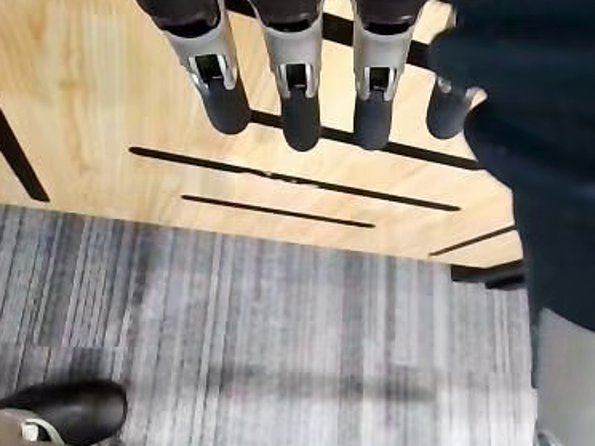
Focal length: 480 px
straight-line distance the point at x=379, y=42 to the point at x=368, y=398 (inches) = 24.3
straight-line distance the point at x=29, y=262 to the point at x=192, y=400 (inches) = 9.8
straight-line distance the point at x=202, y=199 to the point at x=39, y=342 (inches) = 10.0
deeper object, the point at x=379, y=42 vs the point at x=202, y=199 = point at x=202, y=199
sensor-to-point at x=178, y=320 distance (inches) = 24.6
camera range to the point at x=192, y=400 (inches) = 23.8
